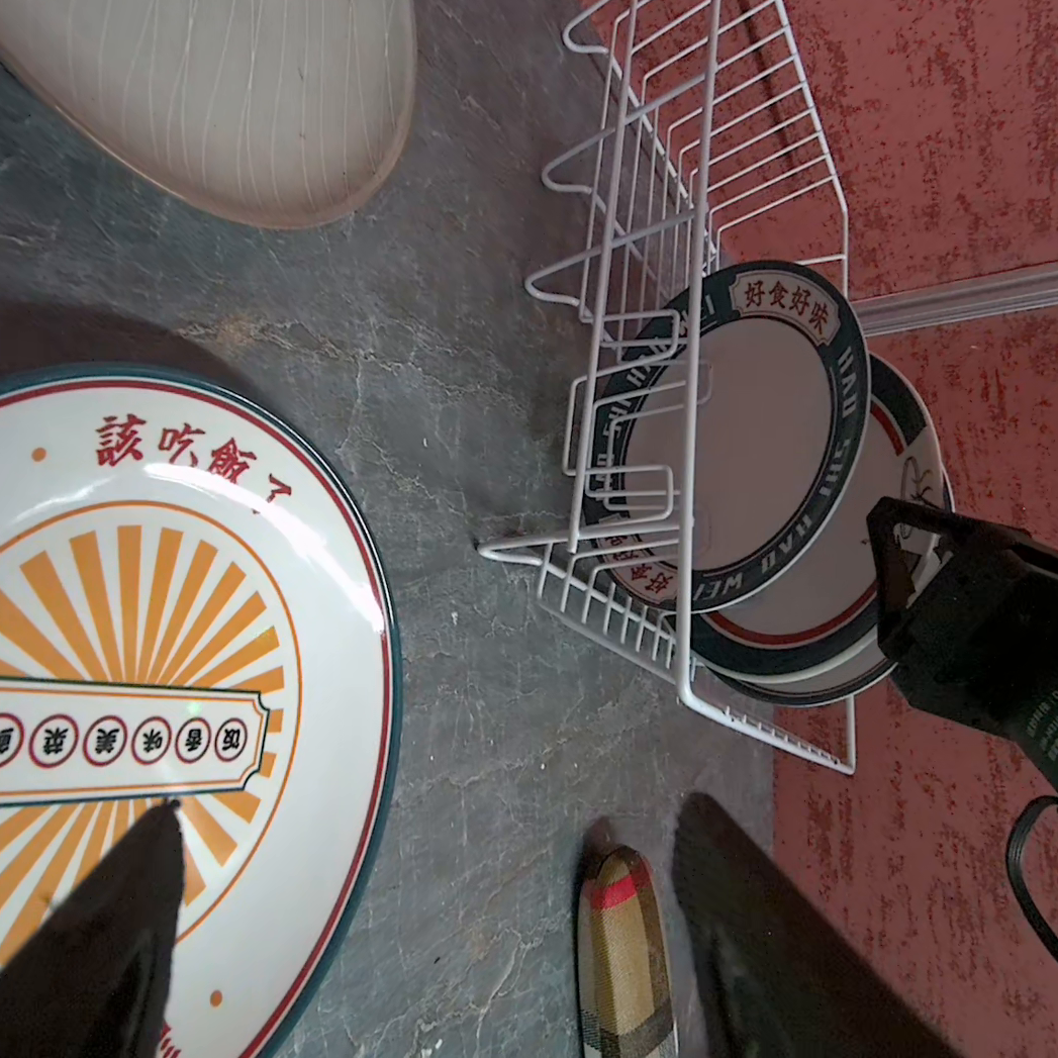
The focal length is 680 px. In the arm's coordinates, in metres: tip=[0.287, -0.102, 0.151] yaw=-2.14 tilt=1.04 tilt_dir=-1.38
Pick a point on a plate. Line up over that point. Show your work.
Plate: pixel (57, 617)
Where the gripper would land: (36, 712)
Gap right in the picture ~ 0.003 m
Gap up in the picture ~ 0.022 m
Picture right, in the arm's axes = (cos(yaw), sin(yaw)) = (cos(-2.14), sin(-2.14)) = (-0.539, -0.842)
Picture up, in the arm's axes = (-sin(yaw), cos(yaw)) = (0.842, -0.539)
Move = gap right * picture right + gap up * picture up = 0.003 * (-0.539, -0.842) + 0.022 * (0.842, -0.539) = (0.017, -0.014) m
Goal = tip + move = (0.287, -0.102) + (0.017, -0.014) = (0.304, -0.116) m
Length of the move = sqrt(0.017**2 + (-0.014)**2) = 0.022 m
Lined up to begin with (within 0.02 m)? 0.022 >= 0.02, so no
